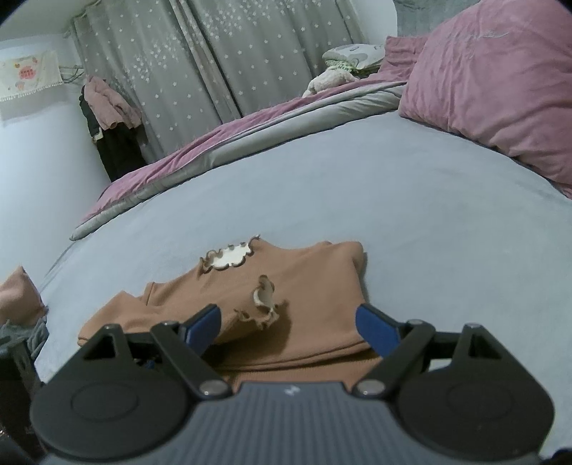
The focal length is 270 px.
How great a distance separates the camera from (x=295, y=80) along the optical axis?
192.7 cm

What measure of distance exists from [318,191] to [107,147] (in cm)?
243.3

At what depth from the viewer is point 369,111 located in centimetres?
77.7

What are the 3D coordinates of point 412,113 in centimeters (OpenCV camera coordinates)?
(32.2, -35.3, 59.3)

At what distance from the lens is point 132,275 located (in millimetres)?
482

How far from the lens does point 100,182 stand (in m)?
1.993

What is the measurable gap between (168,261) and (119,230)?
0.552m

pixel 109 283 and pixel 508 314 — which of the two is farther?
pixel 109 283

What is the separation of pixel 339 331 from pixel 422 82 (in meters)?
0.629

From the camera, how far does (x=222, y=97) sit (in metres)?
1.984

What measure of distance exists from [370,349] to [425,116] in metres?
0.582

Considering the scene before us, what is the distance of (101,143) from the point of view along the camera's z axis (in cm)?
189.8

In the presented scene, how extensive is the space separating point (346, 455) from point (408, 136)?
2.084 ft

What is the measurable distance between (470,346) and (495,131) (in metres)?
0.439

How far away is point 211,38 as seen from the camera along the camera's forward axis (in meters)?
1.667

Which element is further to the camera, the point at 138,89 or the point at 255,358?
the point at 138,89

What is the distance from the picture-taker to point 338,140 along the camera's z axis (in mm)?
675

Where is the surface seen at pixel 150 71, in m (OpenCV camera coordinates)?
(-1.288, -1.589, 1.785)

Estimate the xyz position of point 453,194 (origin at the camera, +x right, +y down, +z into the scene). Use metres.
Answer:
(0.223, -0.072, 0.313)

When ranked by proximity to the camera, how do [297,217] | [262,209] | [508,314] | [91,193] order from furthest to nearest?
[91,193]
[262,209]
[297,217]
[508,314]

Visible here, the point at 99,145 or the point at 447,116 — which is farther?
the point at 99,145

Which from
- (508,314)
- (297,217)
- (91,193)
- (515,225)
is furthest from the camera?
(91,193)

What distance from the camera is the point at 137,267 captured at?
50.7 centimetres
